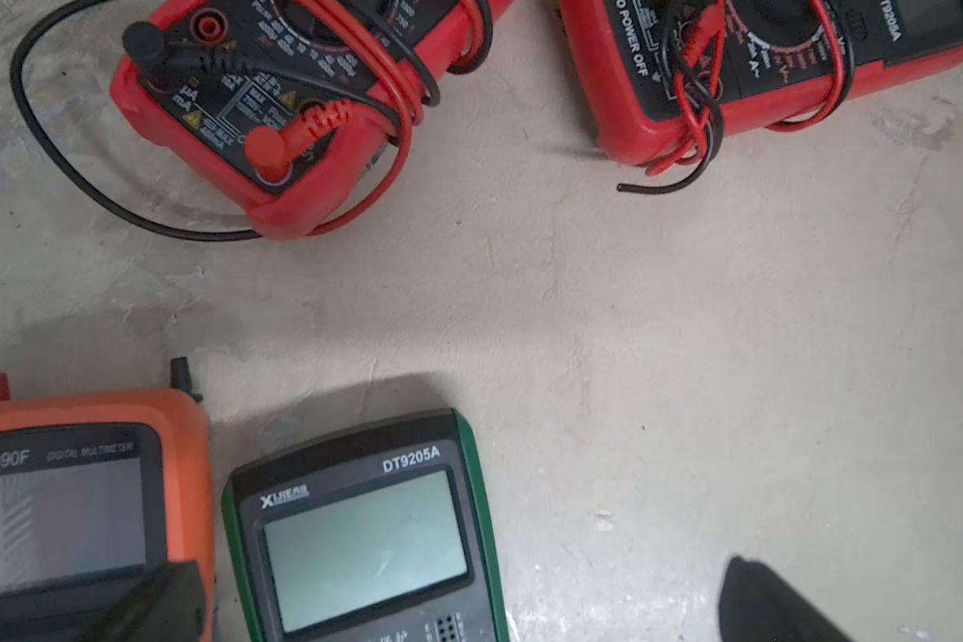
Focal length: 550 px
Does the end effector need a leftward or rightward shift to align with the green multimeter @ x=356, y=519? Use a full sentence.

The green multimeter @ x=356, y=519 lies to the gripper's left.

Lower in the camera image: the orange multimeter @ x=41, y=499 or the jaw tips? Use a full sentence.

In the camera image, the jaw tips appear lower than the orange multimeter @ x=41, y=499.

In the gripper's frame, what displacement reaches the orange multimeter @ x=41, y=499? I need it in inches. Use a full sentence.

The TCP reaches the orange multimeter @ x=41, y=499 after a tool-frame translation of 4.6 inches left, 1.2 inches down and 1.9 inches forward.

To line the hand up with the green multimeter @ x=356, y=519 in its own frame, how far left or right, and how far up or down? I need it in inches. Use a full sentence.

To line the gripper up with the green multimeter @ x=356, y=519 in its own frame, it should move 1.4 inches left and 2.3 inches down.

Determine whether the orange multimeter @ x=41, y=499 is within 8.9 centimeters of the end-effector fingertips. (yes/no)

no

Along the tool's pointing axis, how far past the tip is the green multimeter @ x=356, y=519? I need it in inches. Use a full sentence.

Along the gripper's pointing direction, the green multimeter @ x=356, y=519 lies ahead of the fingertips by 2.6 inches.

